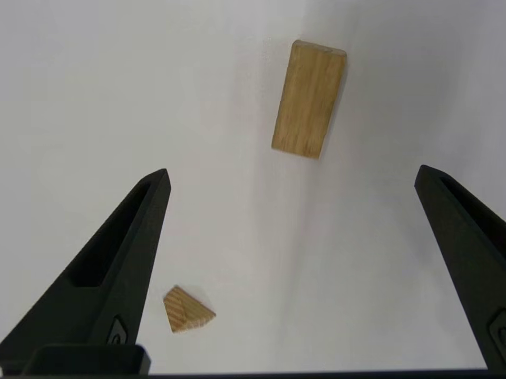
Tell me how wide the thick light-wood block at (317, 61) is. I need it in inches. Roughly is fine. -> 1 in
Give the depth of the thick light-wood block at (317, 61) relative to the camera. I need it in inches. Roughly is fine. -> 7 in
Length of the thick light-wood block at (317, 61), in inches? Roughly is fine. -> 2 in
